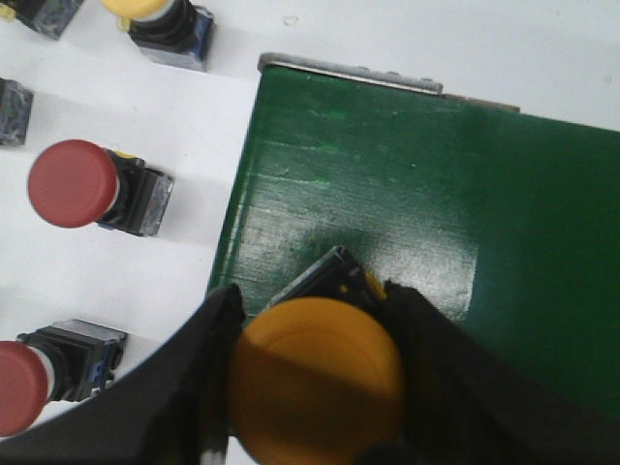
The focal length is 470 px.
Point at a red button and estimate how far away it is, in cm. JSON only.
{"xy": [72, 181], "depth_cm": 20.2}
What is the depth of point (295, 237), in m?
0.201
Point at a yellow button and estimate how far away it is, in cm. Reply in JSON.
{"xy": [317, 378], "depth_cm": 10.0}
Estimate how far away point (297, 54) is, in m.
0.279
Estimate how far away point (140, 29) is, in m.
0.240
